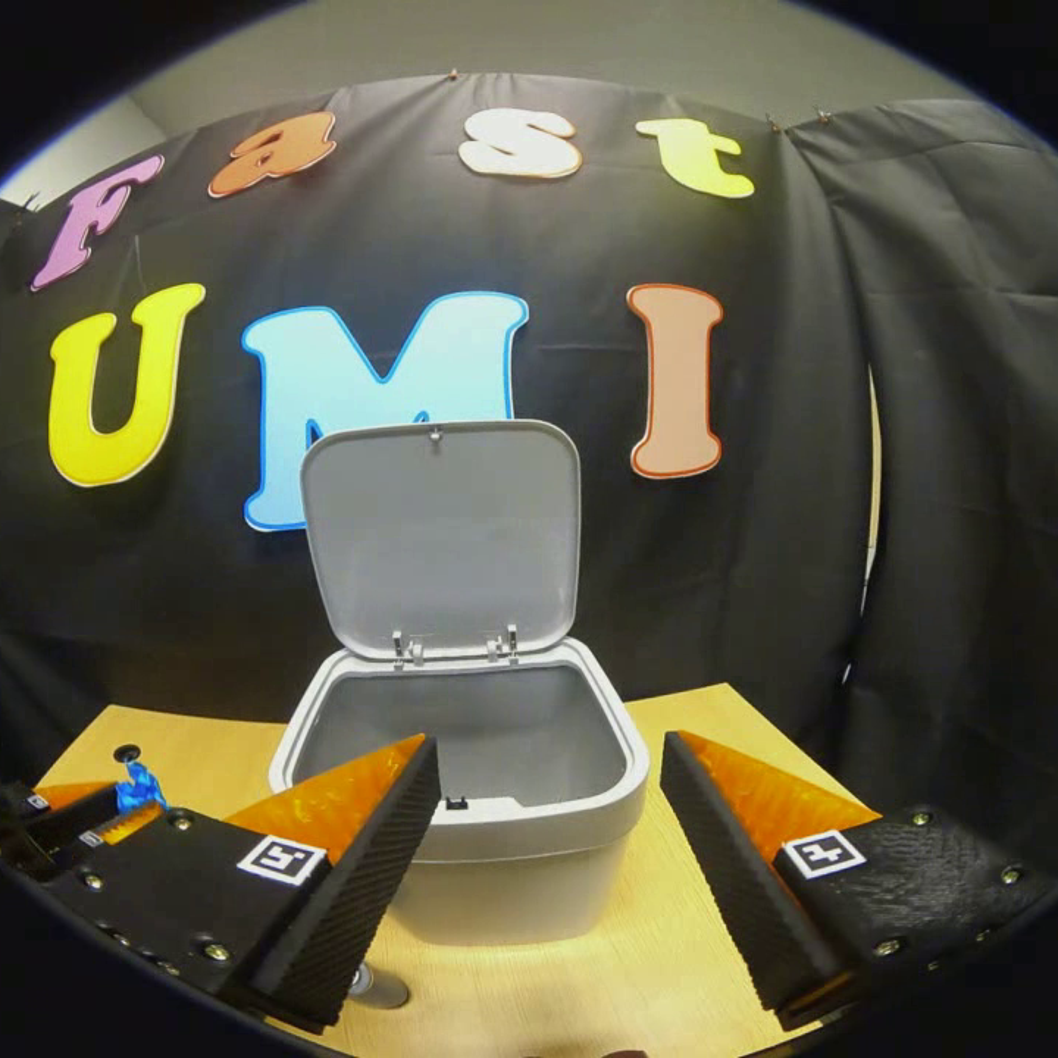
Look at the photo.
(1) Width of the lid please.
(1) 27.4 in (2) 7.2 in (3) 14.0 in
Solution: (2) 7.2 in
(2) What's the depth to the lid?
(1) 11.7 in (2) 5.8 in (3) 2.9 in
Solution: (1) 11.7 in
